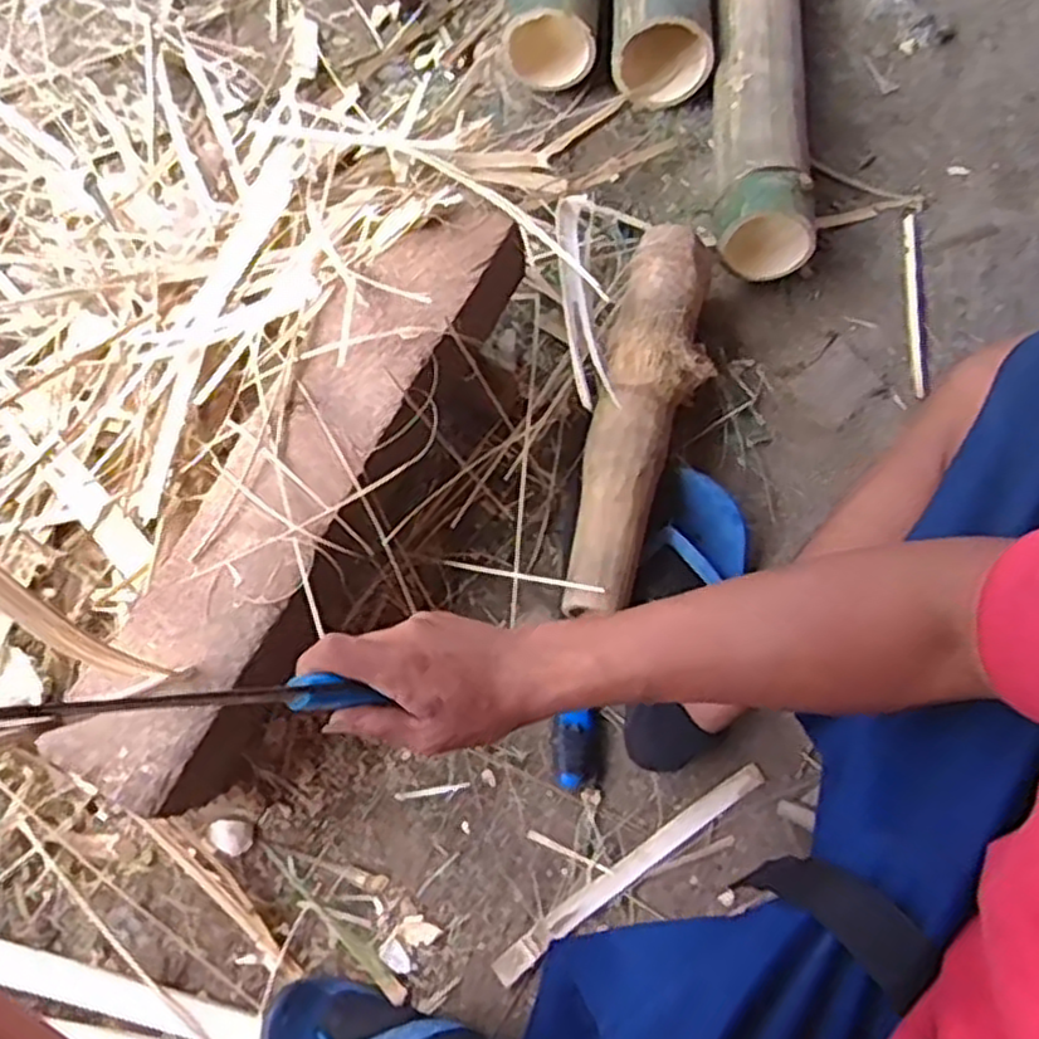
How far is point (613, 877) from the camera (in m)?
0.758
